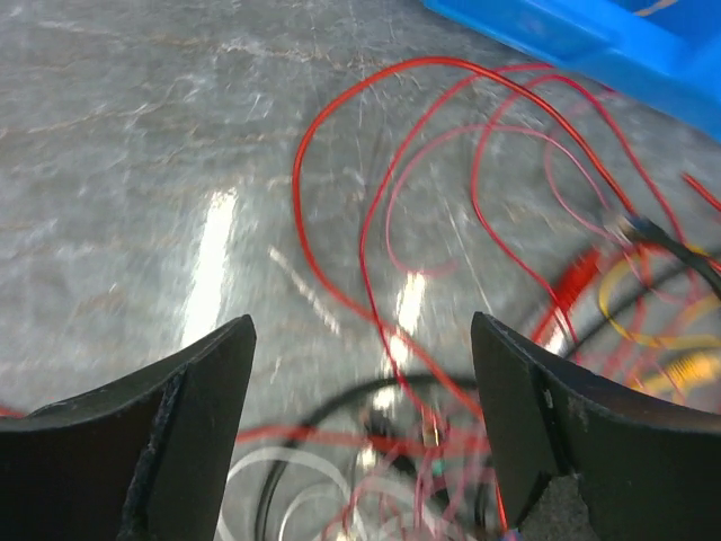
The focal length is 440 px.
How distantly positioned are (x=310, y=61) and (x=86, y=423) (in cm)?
19.0

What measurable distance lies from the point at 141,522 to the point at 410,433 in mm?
185

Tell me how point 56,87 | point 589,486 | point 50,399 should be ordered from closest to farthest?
point 589,486, point 56,87, point 50,399

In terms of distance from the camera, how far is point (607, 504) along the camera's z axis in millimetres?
64

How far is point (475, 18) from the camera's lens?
18.5 centimetres

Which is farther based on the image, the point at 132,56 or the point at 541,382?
the point at 132,56

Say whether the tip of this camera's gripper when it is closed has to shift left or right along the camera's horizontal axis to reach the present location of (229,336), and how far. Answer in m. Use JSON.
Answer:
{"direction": "left", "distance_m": 0.036}

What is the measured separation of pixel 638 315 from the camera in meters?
0.252

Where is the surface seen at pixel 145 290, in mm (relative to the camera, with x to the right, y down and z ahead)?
(-111, 9, 220)

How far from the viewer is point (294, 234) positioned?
223mm

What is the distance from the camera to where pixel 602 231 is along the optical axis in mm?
241

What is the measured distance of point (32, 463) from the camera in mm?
51

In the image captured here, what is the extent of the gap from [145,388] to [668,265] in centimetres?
27.1

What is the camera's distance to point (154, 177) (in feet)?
0.689

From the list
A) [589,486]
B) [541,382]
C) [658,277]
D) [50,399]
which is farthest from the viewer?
[658,277]

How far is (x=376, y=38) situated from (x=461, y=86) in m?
0.047

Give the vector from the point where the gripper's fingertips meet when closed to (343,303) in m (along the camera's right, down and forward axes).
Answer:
(-0.011, -0.002, 0.083)

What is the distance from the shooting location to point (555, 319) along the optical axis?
9.67 inches

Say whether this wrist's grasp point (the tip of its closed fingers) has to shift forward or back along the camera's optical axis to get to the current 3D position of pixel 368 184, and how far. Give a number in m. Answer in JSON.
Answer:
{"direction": "forward", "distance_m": 0.073}

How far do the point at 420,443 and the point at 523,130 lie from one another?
0.176 meters

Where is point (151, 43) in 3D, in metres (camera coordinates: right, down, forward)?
(-0.098, -0.104, 0.199)

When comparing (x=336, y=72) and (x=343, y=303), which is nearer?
(x=336, y=72)

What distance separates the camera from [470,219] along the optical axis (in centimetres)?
23.2

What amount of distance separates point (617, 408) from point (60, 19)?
0.253m

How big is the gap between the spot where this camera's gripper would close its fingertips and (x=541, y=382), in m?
0.070

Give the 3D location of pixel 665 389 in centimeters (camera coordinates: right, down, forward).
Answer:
(17.8, 7.0, 26.0)

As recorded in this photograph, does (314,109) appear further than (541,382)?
Yes
